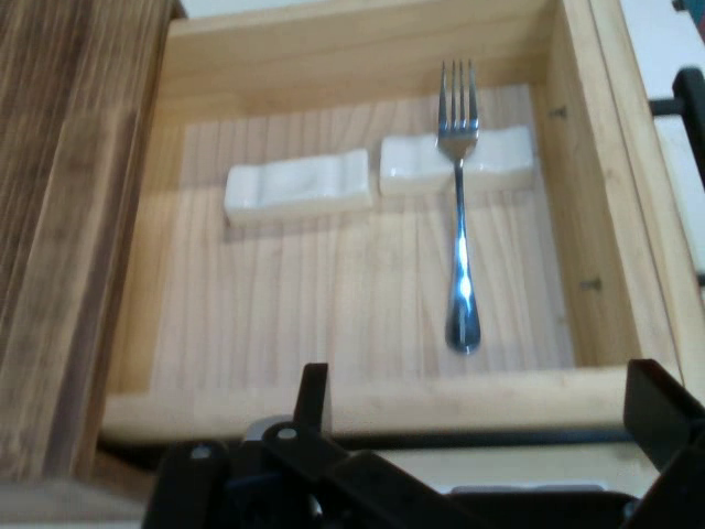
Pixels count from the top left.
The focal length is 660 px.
Estimate the distance from the camera to pixel (61, 166). 15.4 inches
Depth to pixel (484, 322), please. 16.4 inches
Give me the range from the camera to pixel (539, 377). 12.1 inches
